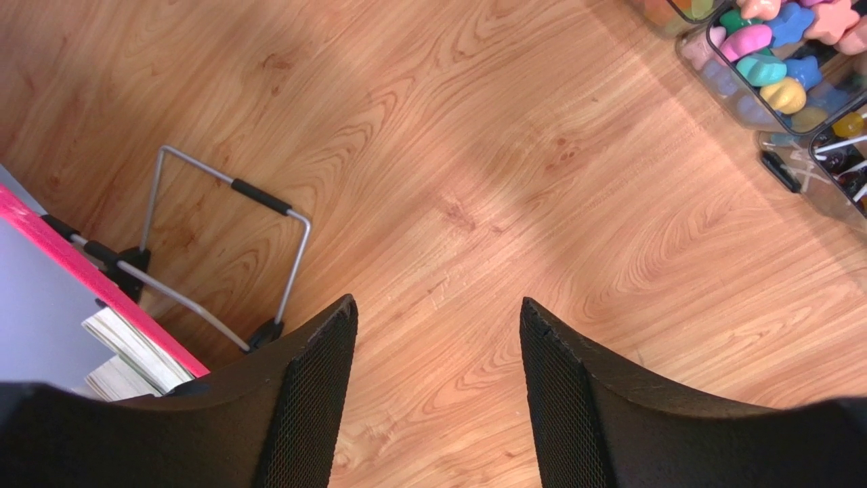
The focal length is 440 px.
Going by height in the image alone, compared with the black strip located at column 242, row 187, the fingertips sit lower.
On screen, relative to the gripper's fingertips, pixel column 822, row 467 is lower.
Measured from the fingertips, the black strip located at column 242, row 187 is 0.281 m away.
